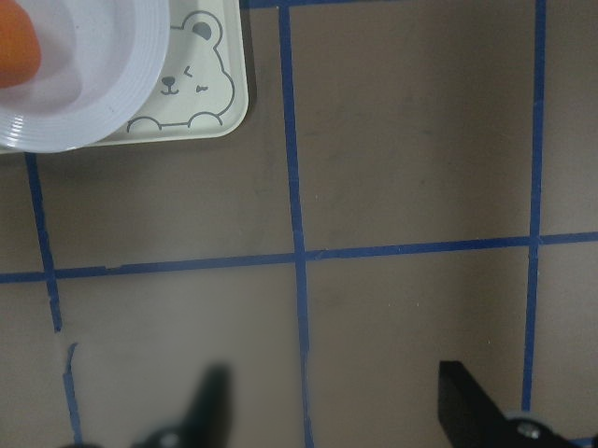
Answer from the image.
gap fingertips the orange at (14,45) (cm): 37
